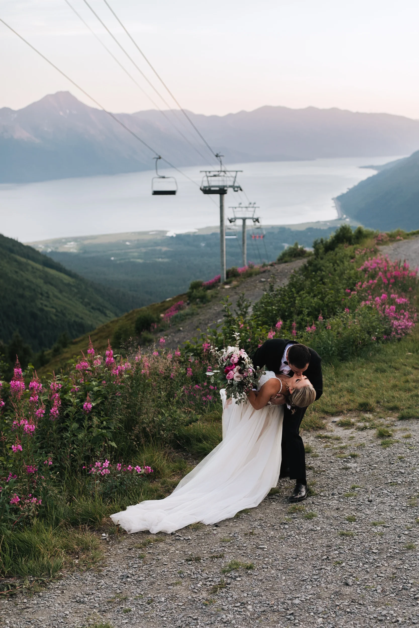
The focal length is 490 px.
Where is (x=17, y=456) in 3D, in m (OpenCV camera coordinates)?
(-2.14, 1.58, 5.40)

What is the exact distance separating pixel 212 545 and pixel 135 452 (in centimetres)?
240

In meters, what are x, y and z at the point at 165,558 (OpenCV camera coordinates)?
(-0.42, 2.33, 4.63)

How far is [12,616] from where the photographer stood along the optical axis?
393 centimetres

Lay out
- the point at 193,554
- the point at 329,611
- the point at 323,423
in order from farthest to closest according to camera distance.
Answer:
1. the point at 323,423
2. the point at 193,554
3. the point at 329,611

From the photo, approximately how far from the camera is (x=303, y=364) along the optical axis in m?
5.18

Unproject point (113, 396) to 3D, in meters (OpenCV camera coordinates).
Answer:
(-1.35, 1.17, 6.88)

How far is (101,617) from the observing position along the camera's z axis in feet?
12.6

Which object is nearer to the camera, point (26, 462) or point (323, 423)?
point (26, 462)

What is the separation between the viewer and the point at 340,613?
3.67m

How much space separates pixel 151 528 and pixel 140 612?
1199 millimetres

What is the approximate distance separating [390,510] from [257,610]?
2111 mm

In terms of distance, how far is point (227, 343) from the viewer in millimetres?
10070

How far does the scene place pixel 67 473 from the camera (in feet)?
19.4

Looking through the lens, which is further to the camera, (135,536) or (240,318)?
(240,318)

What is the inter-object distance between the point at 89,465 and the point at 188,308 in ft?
92.9

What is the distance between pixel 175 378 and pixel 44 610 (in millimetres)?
5232

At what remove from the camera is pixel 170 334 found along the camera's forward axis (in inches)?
1145

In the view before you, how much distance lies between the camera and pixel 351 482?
593 cm

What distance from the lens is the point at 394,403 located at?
8.53 meters

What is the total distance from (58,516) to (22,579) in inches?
34.2

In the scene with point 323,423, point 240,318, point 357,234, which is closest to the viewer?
point 323,423
